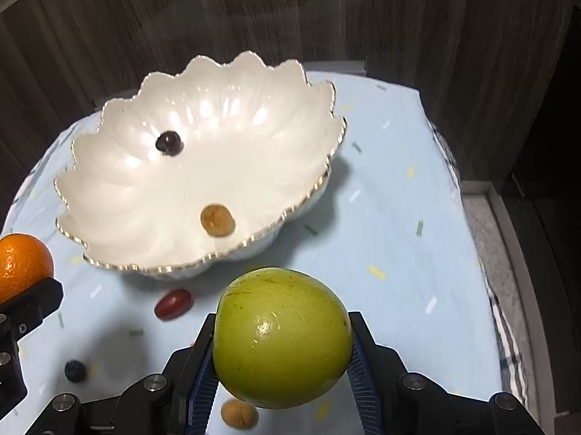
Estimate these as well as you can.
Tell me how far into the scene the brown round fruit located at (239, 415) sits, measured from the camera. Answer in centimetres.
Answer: about 18.6 cm
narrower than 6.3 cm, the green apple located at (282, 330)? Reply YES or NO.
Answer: YES
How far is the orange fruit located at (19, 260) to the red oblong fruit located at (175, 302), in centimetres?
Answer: about 13.5 cm
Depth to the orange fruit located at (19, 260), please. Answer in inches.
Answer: about 4.8 in
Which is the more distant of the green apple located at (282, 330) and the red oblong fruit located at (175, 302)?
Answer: the red oblong fruit
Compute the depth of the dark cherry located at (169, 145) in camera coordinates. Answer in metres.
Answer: about 0.334 m
